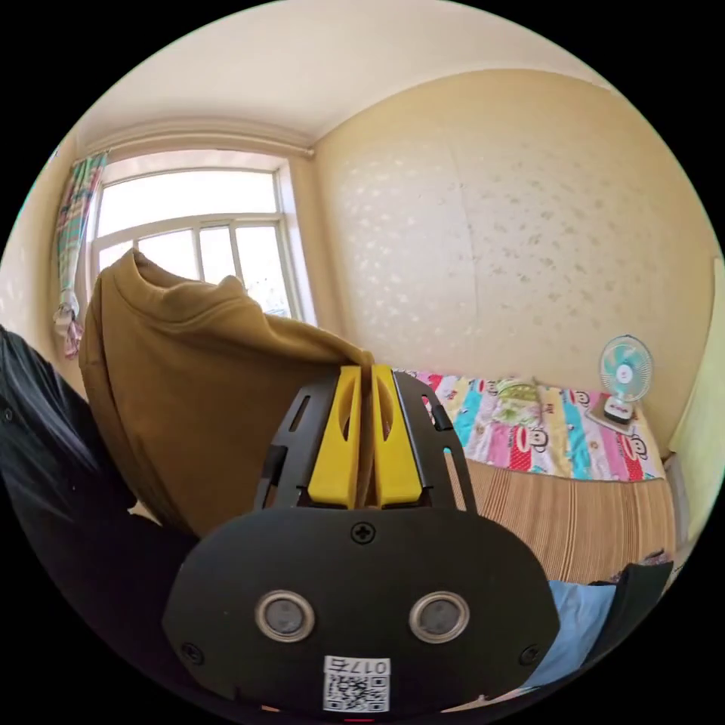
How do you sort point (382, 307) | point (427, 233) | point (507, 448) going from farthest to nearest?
point (382, 307)
point (427, 233)
point (507, 448)

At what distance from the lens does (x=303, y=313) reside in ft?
8.33

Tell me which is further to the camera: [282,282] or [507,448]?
[282,282]

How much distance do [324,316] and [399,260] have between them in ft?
3.64

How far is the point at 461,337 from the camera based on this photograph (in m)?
1.79

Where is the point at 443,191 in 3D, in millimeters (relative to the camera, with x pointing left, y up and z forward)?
(-723, 1501, 1332)

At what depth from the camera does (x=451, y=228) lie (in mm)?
1454

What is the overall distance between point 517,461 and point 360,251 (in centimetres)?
230.4

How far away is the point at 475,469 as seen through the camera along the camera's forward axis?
3.138ft

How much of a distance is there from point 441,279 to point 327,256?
143.7 centimetres

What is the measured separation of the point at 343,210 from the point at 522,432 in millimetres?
2646

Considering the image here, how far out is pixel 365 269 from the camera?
84.56 inches

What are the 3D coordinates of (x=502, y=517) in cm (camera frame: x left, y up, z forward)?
(-63.1, -64.7, 66.0)

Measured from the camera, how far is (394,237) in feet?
5.91

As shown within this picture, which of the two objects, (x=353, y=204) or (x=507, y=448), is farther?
(x=353, y=204)

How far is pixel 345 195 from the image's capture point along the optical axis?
6.191ft

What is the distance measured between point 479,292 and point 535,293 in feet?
1.55

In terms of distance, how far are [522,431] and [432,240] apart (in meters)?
1.66

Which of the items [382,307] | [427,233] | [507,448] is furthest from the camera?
[382,307]

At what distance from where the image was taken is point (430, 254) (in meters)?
1.67

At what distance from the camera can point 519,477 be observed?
81.7cm

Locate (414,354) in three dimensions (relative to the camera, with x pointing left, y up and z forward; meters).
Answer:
(-0.595, 0.153, 2.173)
